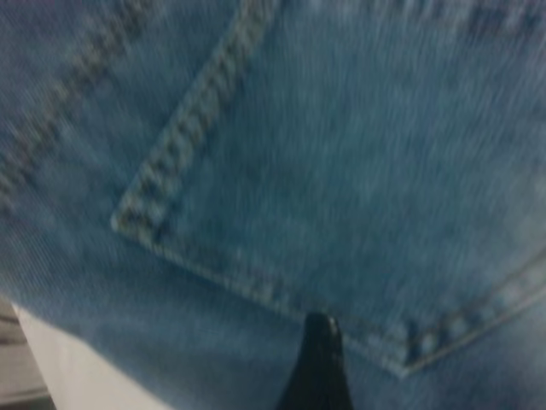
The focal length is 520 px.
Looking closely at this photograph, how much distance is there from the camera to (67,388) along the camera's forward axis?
1.186 feet

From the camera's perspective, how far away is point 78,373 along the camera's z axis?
351 millimetres

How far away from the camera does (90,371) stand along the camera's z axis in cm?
33.7
